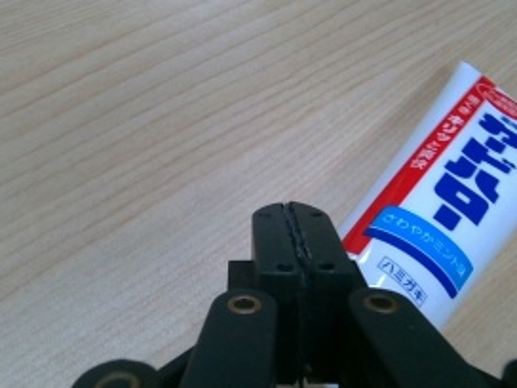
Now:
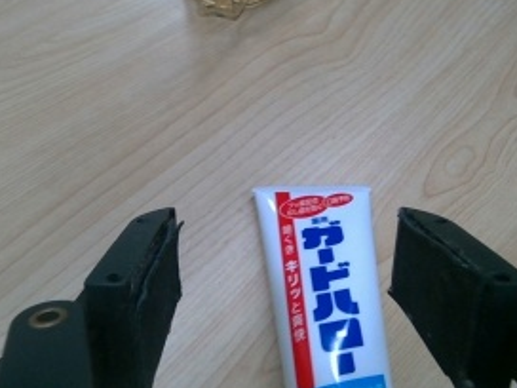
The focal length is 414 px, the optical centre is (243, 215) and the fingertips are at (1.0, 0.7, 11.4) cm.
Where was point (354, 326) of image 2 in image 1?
[480, 205]
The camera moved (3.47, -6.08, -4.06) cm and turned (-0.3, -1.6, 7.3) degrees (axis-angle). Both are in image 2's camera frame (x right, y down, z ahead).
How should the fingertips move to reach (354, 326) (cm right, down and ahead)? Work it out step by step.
In image 1: (480, 205)
Lens distortion: small
With the camera's turn undone = (480, 205) rotated by (0.3, 1.6, -7.3) degrees = (492, 171)
Shift in y = 171 - 326 = -155 px
Pixels from centre = 171 - 215 = -44 px
Depth = (focal length * move down - pixels from centre * move ahead) / shift = (414 * (-6.08) - (-44) * (-4.06)) / (-155) = (-2517.12 - 178.64) / (-155) = -2695.76 / (-155) = 17.4 cm
Right of the camera = (x - centre x) * depth / focal length = (354 - 243) * 17.4 / 414 = 4.7 cm
Down from the camera = (y - centre y) * depth / focal length = (326 - 215) * 17.4 / 414 = 4.7 cm
Offset = (right, down, depth) - fingertips = (4.7, 4.7, 17.4) - (1.0, 0.7, 11.4) = (3.7, 4.0, 6.0) cm
If I closed now, would that point be between the fingertips? no
